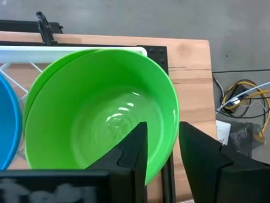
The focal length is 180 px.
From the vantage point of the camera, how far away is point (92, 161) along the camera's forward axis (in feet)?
0.528

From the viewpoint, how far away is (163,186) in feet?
1.141

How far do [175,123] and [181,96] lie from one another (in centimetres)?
25.7

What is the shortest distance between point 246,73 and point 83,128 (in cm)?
158.8

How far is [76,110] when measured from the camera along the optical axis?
0.175 meters

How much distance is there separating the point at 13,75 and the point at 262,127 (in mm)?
1662

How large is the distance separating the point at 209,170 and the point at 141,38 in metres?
0.339

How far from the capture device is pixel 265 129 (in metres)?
1.414

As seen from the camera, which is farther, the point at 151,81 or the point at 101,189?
the point at 151,81

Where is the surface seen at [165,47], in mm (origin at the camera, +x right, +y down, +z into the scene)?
(61, -106, 355)

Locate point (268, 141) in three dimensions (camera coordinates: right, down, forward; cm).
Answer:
(109.3, 32.6, 140.9)

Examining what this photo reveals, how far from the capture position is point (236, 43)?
1401 mm

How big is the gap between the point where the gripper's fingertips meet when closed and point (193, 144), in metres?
0.029

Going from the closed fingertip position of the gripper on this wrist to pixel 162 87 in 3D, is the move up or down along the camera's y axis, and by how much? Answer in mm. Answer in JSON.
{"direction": "up", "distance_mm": 30}

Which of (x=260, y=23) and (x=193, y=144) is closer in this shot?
(x=193, y=144)

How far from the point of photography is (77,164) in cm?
15.8

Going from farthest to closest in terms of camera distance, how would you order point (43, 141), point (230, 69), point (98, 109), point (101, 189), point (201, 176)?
point (230, 69)
point (98, 109)
point (43, 141)
point (201, 176)
point (101, 189)

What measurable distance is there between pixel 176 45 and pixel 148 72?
0.262 meters

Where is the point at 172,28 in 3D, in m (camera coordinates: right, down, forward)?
(0.273, -0.529, 1.310)

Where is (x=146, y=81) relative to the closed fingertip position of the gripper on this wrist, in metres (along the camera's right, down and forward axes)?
(-0.010, -0.035, 0.053)

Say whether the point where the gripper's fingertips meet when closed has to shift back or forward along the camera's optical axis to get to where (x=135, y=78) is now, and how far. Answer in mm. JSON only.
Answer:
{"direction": "forward", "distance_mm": 58}

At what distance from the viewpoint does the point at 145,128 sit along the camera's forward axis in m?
0.094

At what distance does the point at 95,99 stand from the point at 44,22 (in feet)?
0.705

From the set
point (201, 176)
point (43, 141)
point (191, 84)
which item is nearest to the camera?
point (201, 176)

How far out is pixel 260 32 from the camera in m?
1.456

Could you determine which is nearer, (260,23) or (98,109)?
(98,109)

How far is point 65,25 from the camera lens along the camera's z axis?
118.0cm
